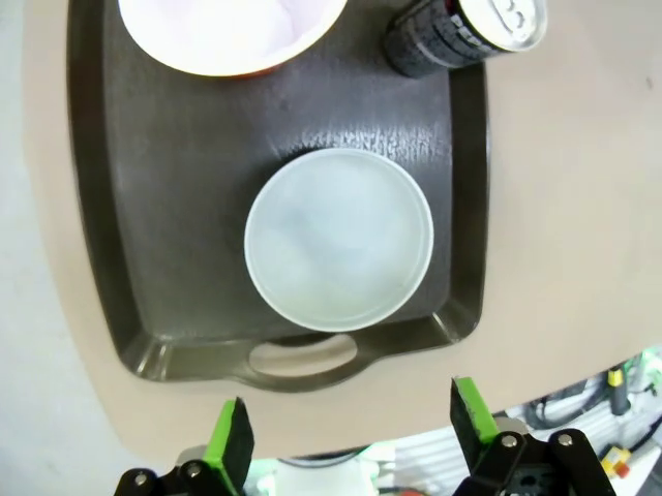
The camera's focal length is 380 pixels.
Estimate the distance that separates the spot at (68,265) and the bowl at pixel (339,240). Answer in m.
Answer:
Close to 0.213 m.
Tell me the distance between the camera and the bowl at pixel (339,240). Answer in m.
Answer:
0.281 m or so.
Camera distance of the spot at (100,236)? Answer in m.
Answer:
Maybe 0.237 m.
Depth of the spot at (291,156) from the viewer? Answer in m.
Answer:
I'd estimate 0.255 m.
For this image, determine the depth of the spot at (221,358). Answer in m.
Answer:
0.295 m, roughly.
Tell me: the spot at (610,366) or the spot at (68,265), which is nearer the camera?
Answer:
The spot at (68,265) is nearer the lens.
